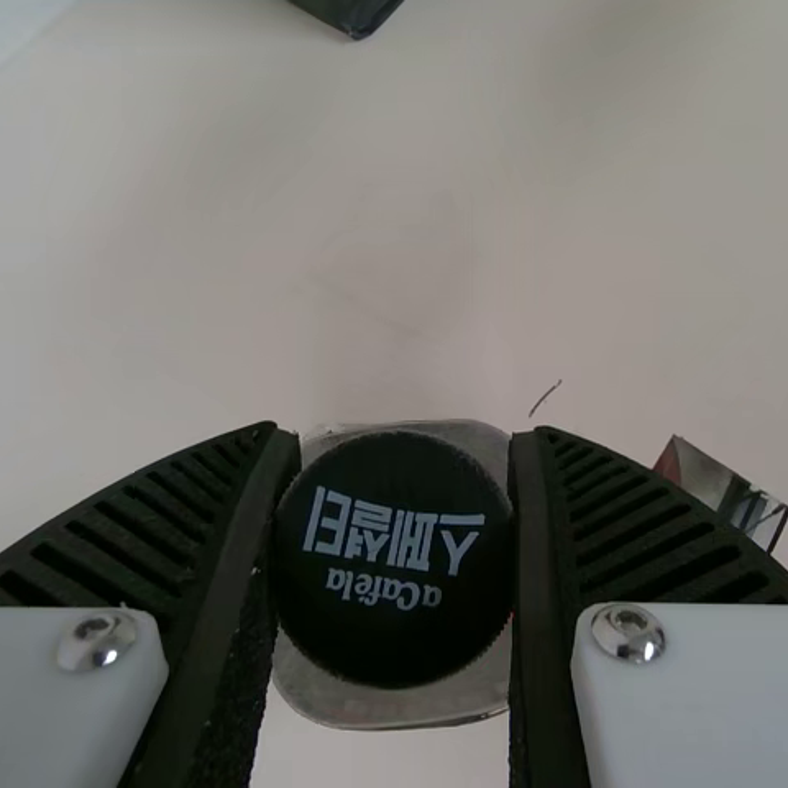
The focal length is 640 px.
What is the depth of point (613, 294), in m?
0.303
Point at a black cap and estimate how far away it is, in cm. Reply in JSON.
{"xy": [393, 529], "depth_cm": 9.7}
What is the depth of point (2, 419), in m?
0.263
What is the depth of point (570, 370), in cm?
28.9
